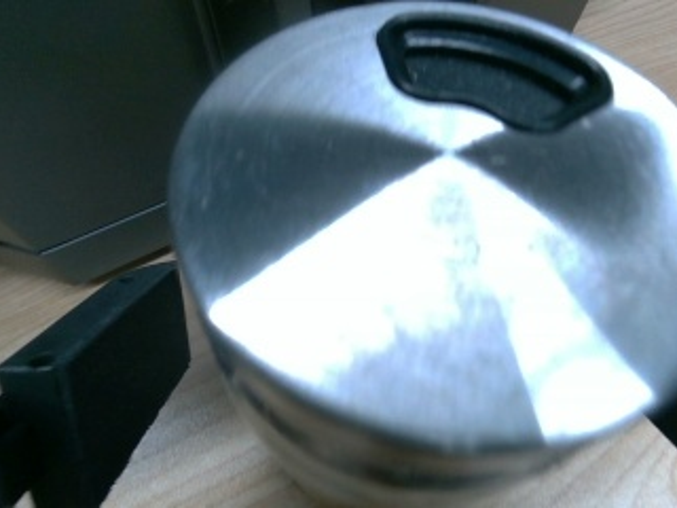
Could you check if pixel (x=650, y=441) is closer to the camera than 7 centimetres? no
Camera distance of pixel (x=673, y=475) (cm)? 11.0 centimetres
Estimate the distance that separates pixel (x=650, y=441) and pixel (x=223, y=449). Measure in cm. 10.7 centimetres
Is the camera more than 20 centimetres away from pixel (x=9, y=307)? no
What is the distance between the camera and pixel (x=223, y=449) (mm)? 113 millimetres
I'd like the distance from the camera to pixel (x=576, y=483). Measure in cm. 11.0 centimetres
